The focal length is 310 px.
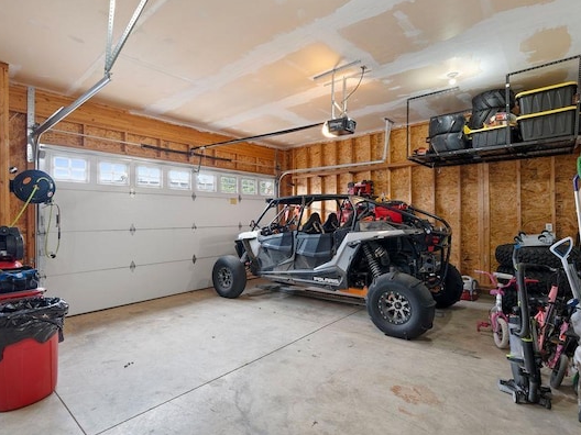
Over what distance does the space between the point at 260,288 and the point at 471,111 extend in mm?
4625

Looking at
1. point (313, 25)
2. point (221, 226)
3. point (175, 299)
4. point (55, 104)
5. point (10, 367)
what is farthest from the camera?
point (221, 226)

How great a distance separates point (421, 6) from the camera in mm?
2666

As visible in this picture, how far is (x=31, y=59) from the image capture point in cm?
325

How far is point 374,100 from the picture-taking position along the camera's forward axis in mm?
4835

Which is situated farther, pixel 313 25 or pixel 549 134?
pixel 549 134

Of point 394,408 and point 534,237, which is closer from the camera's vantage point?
point 394,408

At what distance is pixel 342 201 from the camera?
5735mm

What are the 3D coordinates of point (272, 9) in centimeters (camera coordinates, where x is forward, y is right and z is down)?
(262, -16, -177)

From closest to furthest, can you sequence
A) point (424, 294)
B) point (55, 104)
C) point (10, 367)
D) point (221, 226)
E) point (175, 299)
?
point (10, 367) → point (424, 294) → point (55, 104) → point (175, 299) → point (221, 226)

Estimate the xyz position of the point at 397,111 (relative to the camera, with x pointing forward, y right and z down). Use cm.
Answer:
(537, 179, -179)

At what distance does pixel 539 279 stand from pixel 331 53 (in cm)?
353

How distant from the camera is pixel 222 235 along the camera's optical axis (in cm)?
647

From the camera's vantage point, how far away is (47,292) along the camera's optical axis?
4.06 metres

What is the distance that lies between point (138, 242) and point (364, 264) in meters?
3.65

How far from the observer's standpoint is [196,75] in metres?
3.80

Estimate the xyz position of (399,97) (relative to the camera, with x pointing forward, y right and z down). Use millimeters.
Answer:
(4730, 1609, -1790)

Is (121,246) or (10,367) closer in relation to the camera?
(10,367)

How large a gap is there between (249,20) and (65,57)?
215 centimetres

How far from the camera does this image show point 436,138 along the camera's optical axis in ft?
15.7

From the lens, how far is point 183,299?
5.22m

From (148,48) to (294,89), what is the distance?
1.93 metres

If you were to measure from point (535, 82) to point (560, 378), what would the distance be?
3.63 meters
